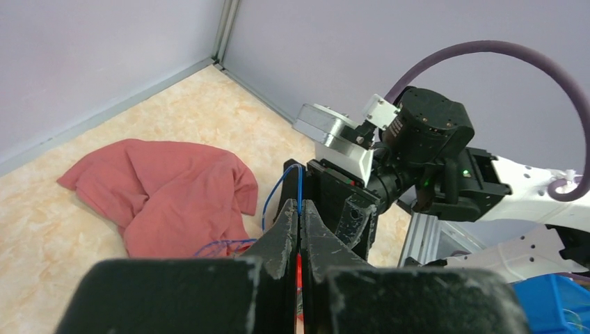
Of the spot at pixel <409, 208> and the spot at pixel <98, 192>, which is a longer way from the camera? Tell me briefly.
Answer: the spot at pixel <409, 208>
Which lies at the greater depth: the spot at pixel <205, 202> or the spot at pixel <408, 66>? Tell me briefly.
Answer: Farther: the spot at pixel <408, 66>
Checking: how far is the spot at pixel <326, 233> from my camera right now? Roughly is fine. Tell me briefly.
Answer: About 10 centimeters.
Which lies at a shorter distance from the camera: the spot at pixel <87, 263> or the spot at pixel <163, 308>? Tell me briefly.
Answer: The nearer one is the spot at pixel <163, 308>.
